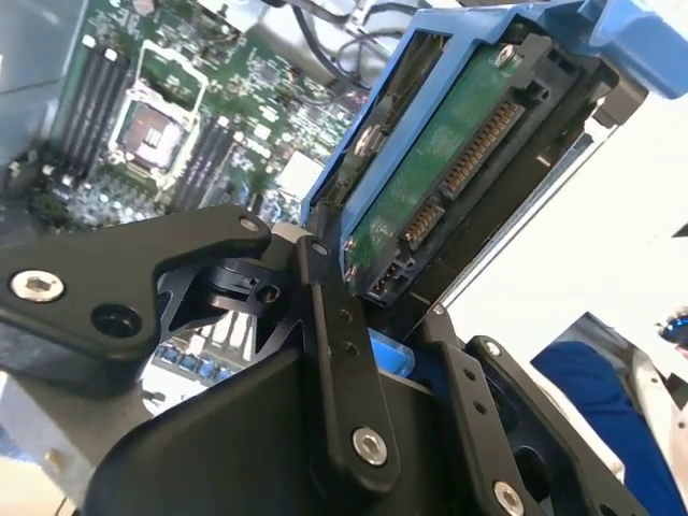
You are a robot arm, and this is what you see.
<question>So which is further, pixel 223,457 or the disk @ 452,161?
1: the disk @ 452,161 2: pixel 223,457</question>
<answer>1</answer>
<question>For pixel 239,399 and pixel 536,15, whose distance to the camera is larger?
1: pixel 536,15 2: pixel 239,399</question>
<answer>1</answer>
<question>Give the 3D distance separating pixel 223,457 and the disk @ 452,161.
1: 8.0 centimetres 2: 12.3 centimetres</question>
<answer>1</answer>
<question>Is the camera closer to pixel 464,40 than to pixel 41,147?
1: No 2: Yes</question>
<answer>2</answer>
